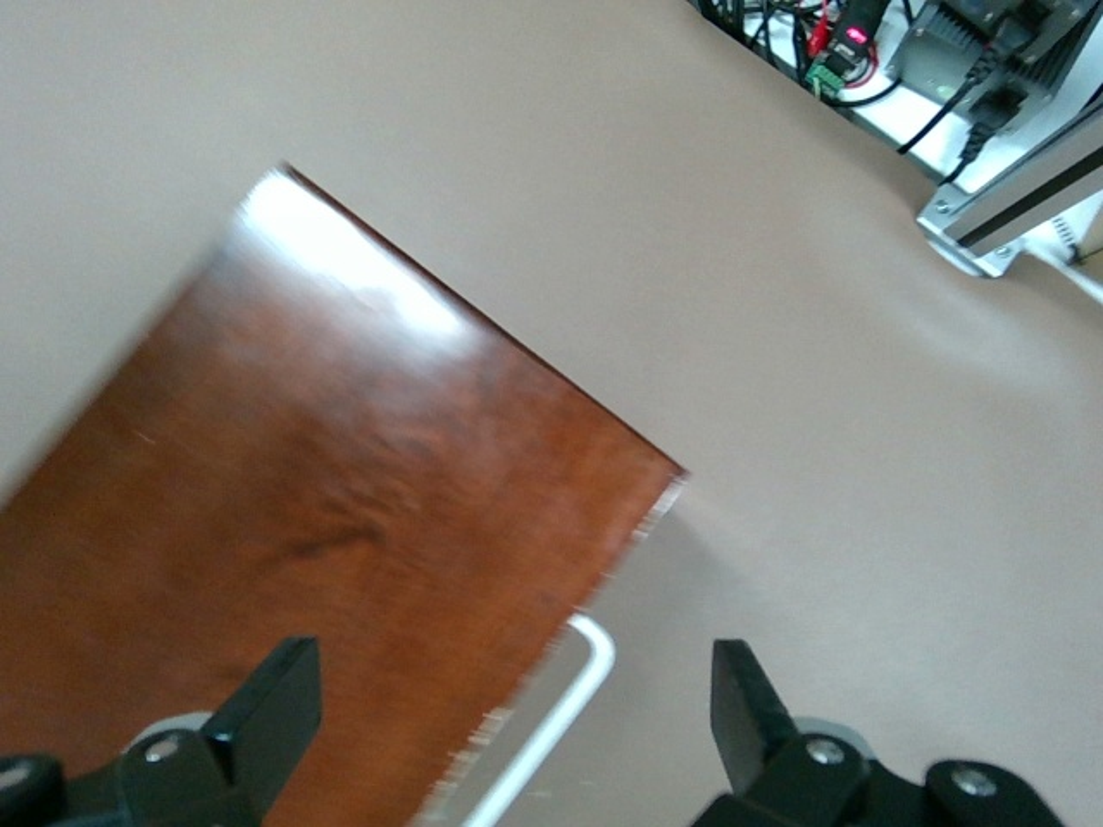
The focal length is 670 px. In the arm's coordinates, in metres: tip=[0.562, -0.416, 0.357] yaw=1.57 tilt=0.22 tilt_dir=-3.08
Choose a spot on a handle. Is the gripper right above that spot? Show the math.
Handle: at (566, 712)
Going straight down, the gripper lands at: (541, 595)
Offset right in the image ≈ 0.008 m
Offset up in the image ≈ -0.115 m
Image right, in the arm's axes = (cos(yaw), sin(yaw)) = (cos(1.57), sin(1.57)) = (0.001, 1.000)
Image up, in the arm's axes = (-sin(yaw), cos(yaw)) = (-1.000, 0.001)
Move = offset right × image right + offset up × image up = 0.008 × (0.001, 1.000) + (-0.115) × (-1.000, 0.001) = (0.115, 0.008) m
New position = tip + move = (0.562, -0.416) + (0.115, 0.008) = (0.677, -0.408) m
Distance to move = √(0.115² + 0.008²) = 0.115 m
Lined up (within 0.02 m)? 0.115 ≥ 0.02, so no
